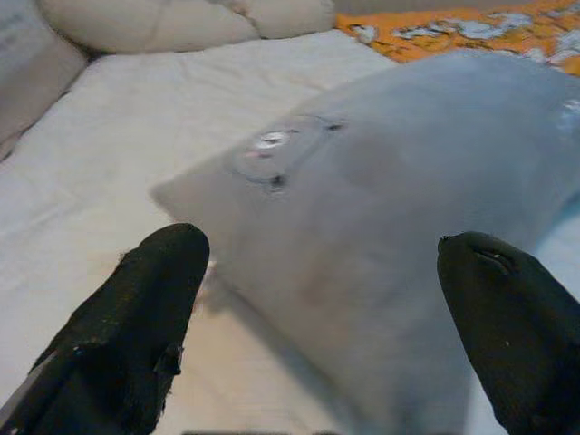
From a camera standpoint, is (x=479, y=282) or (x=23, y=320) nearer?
(x=479, y=282)

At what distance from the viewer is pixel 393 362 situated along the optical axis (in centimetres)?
17.9

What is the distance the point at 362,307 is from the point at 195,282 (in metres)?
0.114

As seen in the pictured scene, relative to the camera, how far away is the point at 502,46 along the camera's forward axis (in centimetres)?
78.2

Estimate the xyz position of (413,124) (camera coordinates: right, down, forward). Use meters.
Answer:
(0.075, -0.058, 0.228)

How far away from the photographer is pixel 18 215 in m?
0.423

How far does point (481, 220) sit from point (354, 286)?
82mm

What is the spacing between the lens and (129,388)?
61 mm

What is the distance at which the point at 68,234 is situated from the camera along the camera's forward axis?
40.0cm

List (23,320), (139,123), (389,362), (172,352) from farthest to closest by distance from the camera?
1. (139,123)
2. (23,320)
3. (389,362)
4. (172,352)

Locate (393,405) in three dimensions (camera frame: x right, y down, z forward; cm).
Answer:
(4.9, 9.1, 17.8)

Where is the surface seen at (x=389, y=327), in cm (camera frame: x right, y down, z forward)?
(4.7, 5.4, 18.1)

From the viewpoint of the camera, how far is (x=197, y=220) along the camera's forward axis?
0.874 feet

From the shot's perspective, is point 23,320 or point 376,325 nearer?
point 376,325

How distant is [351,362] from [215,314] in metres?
0.151

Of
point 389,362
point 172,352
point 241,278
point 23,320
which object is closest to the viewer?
point 172,352

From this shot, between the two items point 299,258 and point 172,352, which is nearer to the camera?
point 172,352

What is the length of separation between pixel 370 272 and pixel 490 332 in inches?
4.42

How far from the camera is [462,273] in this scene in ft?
0.287

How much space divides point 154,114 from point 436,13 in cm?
82.1

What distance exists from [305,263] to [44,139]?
563mm

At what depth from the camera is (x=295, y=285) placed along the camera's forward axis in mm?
207

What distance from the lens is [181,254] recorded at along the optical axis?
8.5 centimetres
